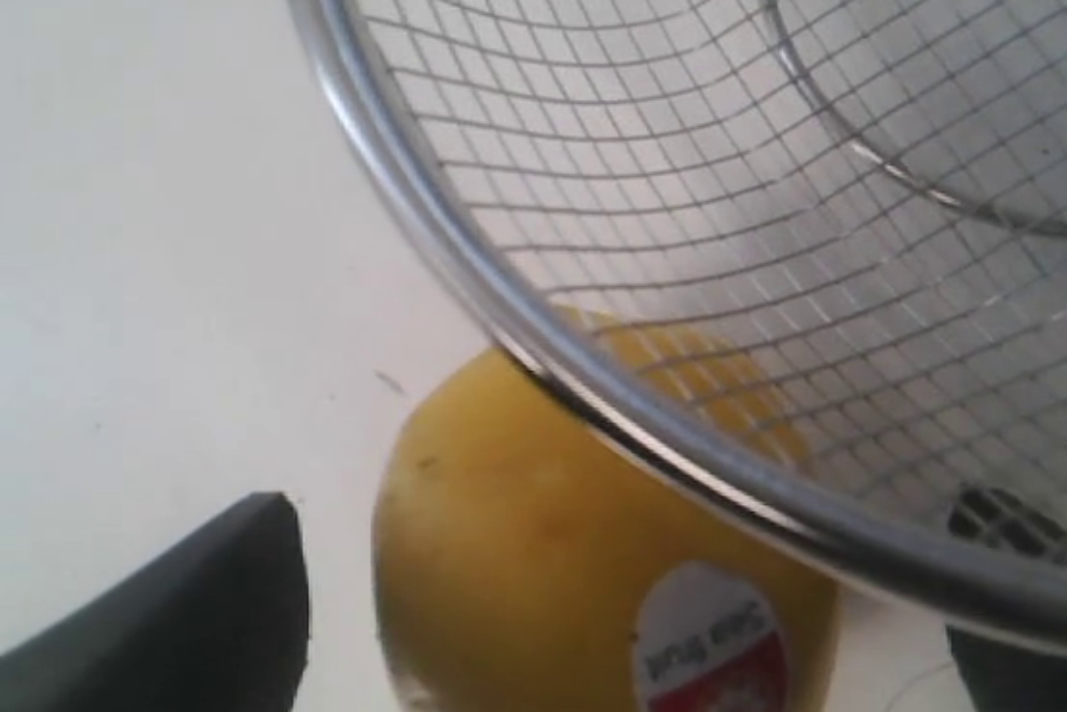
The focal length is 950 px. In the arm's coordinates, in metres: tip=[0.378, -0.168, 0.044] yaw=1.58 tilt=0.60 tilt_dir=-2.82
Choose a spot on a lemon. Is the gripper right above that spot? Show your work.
Lemon: pixel (562, 639)
Going straight down, the gripper lands at: (627, 558)
Gap right in the image ≈ 0.000 m
Gap up in the image ≈ -0.006 m
Image right, in the arm's axes = (cos(yaw), sin(yaw)) = (cos(1.58), sin(1.58)) = (-0.009, 1.000)
Image up, in the arm's axes = (-sin(yaw), cos(yaw)) = (-1.000, -0.009)
Move = gap right × image right + gap up × image up = 0.000 × (-0.009, 1.000) + (-0.006) × (-1.000, -0.009) = (0.006, 0.000) m
Target = tip + move = (0.378, -0.168) + (0.006, 0.000) = (0.384, -0.168) m
Length of the move = √(0.006² + 0.000²) = 0.006 m
Lined up (within 0.02 m)? 0.006 < 0.02, so yes
